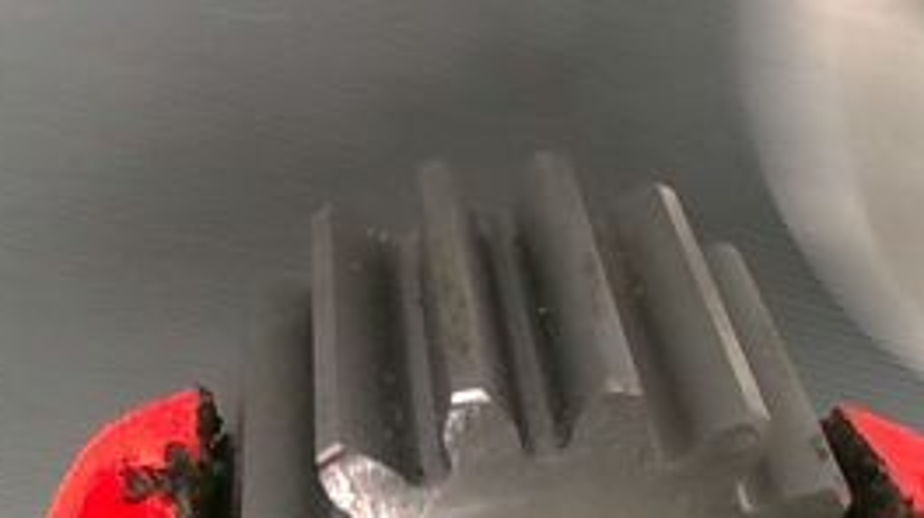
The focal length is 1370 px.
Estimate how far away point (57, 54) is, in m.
0.134
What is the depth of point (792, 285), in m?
0.150
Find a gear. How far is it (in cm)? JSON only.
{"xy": [544, 498], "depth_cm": 7.9}
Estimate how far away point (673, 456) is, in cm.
7.9
